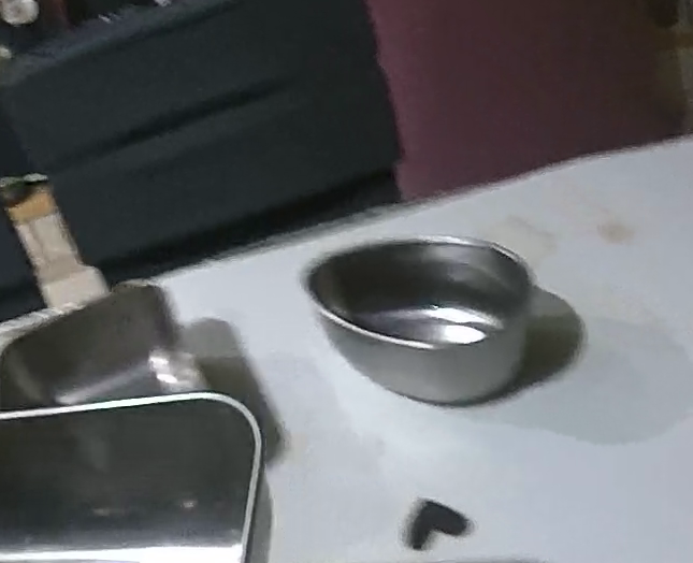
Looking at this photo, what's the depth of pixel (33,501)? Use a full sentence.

In this image, the depth of pixel (33,501) is roughly 20.7 centimeters.

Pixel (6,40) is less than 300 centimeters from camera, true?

Yep.

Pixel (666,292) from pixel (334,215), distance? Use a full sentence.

Pixel (666,292) and pixel (334,215) sit about 53.9 centimeters from each other.

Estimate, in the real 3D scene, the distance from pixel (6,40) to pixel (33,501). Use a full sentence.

The distance from pixel (6,40) to pixel (33,501) is 189.1 centimeters.

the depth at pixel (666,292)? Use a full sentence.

The distance between the camera and pixel (666,292) comes out to 41.7 centimeters.

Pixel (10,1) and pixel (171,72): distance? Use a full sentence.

The 3D distance between pixel (10,1) and pixel (171,72) comes to 126.3 centimeters.

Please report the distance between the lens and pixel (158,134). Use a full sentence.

By my estimate, pixel (158,134) is 81.5 centimeters from the camera.

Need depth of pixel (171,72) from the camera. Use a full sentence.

The z-distance from the camera to pixel (171,72) is 78.9 centimeters.

